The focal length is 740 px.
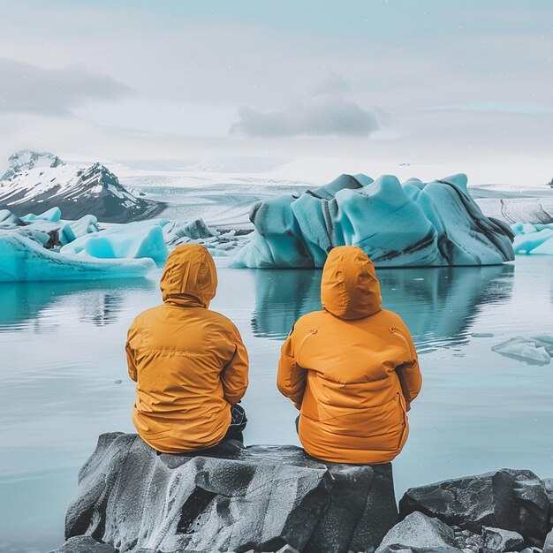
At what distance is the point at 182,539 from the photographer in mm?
1855

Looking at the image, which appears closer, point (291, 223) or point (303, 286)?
point (303, 286)

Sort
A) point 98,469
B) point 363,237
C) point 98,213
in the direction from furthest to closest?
1. point 98,213
2. point 363,237
3. point 98,469

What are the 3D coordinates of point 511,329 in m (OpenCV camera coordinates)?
(1.85, 0.42, 5.82)

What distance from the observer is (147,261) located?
39.8 feet

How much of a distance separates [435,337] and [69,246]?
40.5 feet

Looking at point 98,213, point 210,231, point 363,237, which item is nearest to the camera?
point 363,237

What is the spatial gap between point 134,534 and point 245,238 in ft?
79.5

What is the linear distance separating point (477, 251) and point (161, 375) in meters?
13.5

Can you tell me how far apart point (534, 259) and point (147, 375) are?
58.7 ft

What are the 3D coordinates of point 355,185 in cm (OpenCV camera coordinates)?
(166, -190, 1542)

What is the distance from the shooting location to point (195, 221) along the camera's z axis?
26.2 metres

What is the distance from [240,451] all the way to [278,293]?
22.5 feet

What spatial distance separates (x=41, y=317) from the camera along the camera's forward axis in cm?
672

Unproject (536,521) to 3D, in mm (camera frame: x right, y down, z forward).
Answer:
(694, 654, 1964)

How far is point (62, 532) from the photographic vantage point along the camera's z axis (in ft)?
6.83

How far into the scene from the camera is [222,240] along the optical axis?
2562cm

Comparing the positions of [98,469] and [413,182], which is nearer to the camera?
[98,469]

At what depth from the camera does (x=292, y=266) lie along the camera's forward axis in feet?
48.3

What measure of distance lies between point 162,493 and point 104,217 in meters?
51.5

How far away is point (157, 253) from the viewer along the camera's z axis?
1680 centimetres

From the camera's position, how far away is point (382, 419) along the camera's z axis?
1995 millimetres
